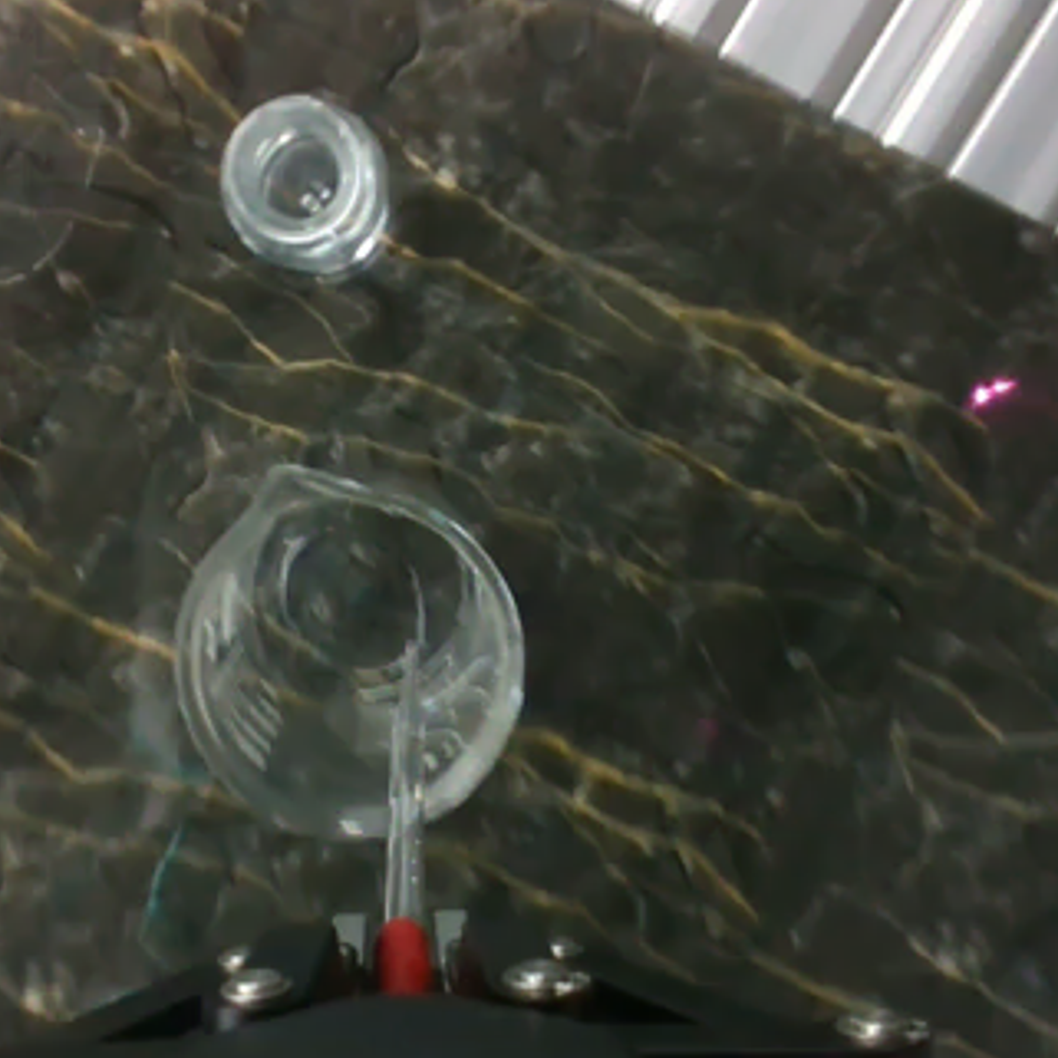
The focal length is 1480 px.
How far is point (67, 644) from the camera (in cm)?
47.3
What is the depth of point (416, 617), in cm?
46.0
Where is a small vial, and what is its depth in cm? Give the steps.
Pixel: (301, 182)
Endpoints: (222, 186), (383, 186)
Size in pixels = 383 - 222 = 161 px
True size ≈ 4.5 cm
Depth = focal length * true size / size in pixels = 1480 * 4.5 / 161 = 41.4 cm
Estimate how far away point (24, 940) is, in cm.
48.2
